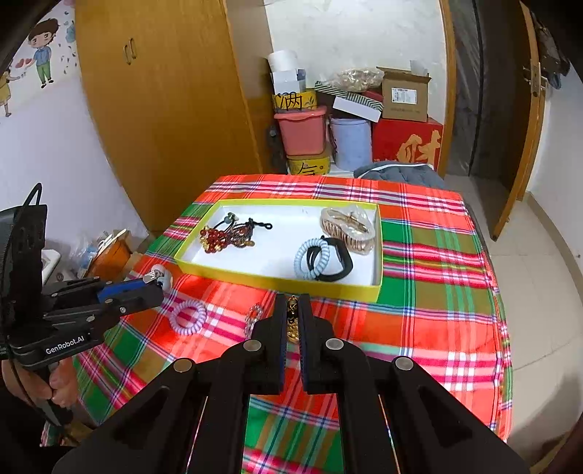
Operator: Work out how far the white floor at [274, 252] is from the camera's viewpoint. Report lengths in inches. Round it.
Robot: 13
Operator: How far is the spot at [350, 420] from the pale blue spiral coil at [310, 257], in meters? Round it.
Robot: 0.25
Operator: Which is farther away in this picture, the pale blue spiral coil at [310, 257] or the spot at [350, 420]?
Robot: pale blue spiral coil at [310, 257]
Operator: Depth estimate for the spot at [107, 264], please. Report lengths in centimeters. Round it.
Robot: 68
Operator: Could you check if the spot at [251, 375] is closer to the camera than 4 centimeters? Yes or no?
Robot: No
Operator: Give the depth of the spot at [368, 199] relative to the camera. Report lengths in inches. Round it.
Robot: 15
